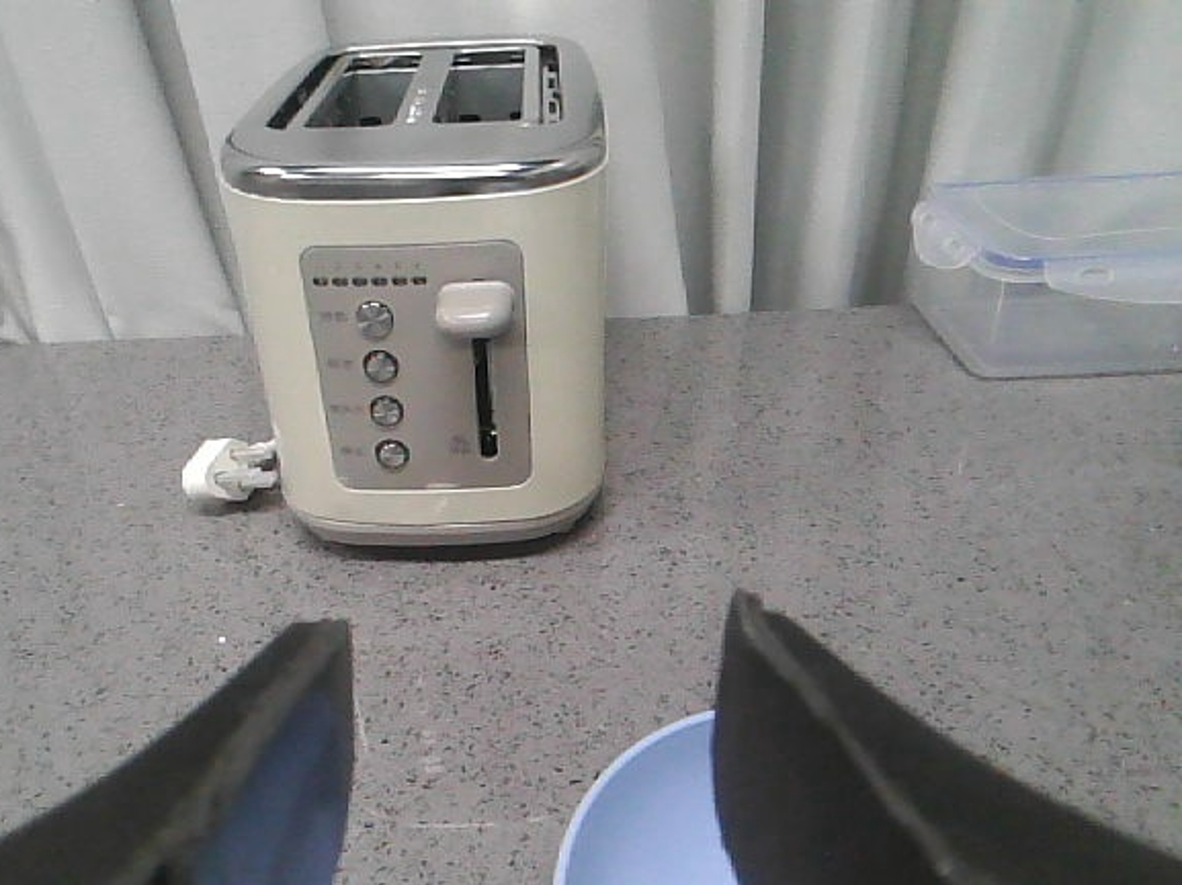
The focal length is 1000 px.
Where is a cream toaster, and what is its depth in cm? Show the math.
Location: (414, 185)
Endpoints: (244, 299), (603, 286)
Apparent size = √((603 − 244)² + (299 − 286)²) = 359 px
True size ≈ 14.1 cm
Depth = focal length × true size ÷ apparent size = 1000 × 14.1 ÷ 359 = 39.3 cm
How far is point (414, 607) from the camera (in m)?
0.432
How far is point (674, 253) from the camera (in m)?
0.645
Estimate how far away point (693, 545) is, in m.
0.460
